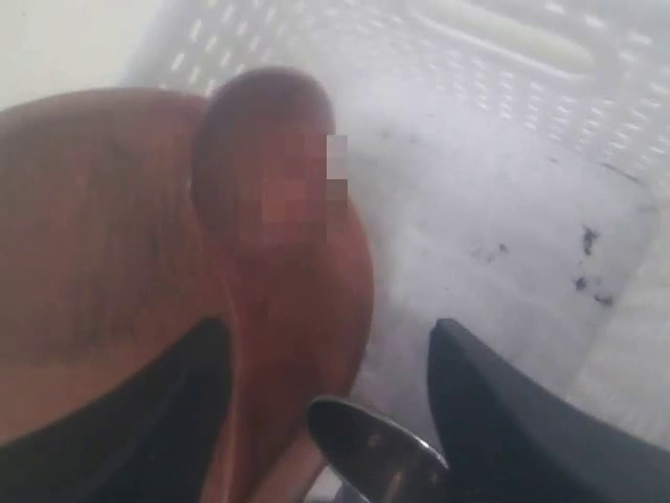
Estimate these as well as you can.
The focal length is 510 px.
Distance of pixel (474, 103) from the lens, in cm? 17.9 centimetres from the camera.
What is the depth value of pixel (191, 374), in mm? 90 millimetres, roughly.
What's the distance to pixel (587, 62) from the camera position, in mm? The depth is 119 millimetres.
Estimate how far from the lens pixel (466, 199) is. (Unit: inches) Pixel (466, 199) sits about 7.2 inches away.
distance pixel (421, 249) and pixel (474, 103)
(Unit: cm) Best guess: 5.4 centimetres.
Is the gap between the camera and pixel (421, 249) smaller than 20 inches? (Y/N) Y
